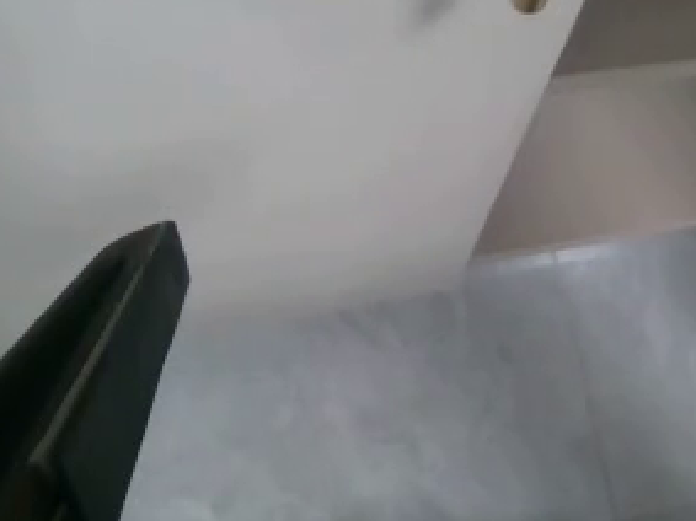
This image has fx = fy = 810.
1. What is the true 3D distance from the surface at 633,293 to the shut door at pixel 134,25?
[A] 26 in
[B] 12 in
A
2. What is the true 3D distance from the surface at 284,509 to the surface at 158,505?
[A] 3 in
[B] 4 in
B
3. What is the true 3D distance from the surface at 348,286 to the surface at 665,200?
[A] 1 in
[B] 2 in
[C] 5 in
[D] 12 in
D
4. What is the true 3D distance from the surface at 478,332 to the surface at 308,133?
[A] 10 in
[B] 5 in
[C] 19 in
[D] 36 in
C
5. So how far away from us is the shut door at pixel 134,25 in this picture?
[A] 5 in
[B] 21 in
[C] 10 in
C
